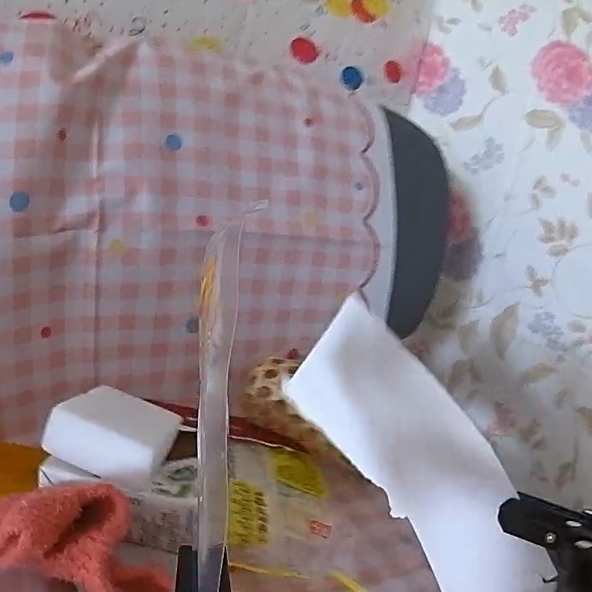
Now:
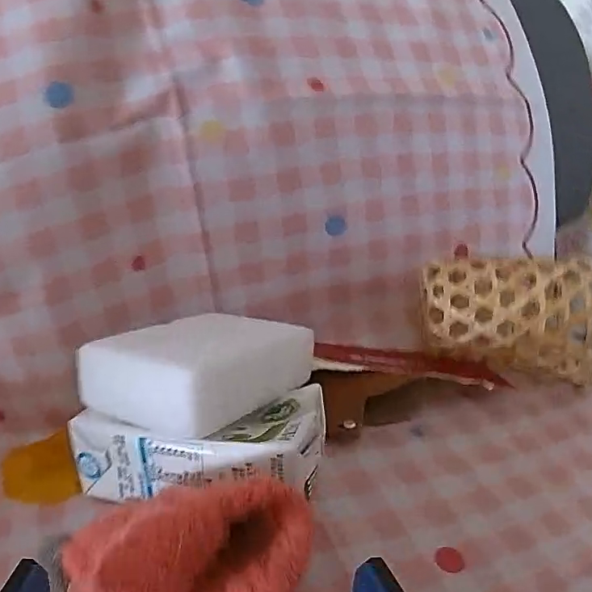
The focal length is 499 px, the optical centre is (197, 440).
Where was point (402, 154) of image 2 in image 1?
[257, 279]
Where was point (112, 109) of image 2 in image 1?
[53, 218]
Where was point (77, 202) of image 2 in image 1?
[14, 281]
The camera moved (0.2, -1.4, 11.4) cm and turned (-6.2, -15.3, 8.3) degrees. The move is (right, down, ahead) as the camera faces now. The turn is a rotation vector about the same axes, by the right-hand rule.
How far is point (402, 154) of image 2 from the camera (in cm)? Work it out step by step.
In image 1: (257, 279)
Lens distortion: too large to triangulate
Depth ≈ 27.0 cm
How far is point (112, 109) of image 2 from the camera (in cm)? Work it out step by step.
In image 1: (53, 218)
Lens distortion: too large to triangulate
Depth ≈ 21.8 cm
